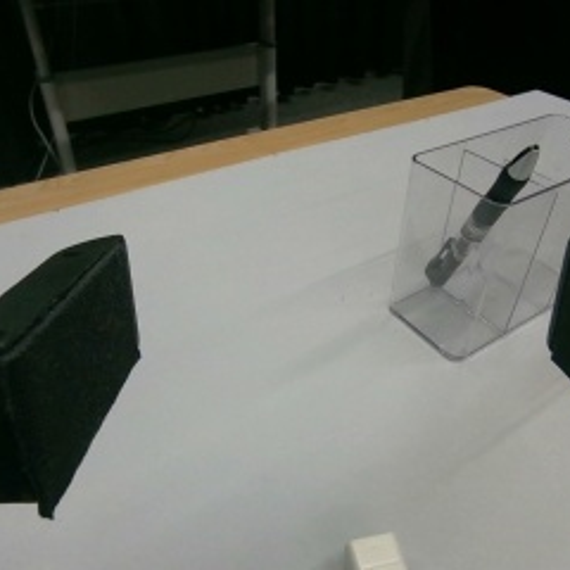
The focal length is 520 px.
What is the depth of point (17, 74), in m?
1.576
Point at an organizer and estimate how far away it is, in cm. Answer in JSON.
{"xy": [497, 293], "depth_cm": 27.3}
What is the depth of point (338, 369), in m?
0.288
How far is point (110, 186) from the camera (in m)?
0.484
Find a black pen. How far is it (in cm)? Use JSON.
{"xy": [518, 172], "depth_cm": 21.2}
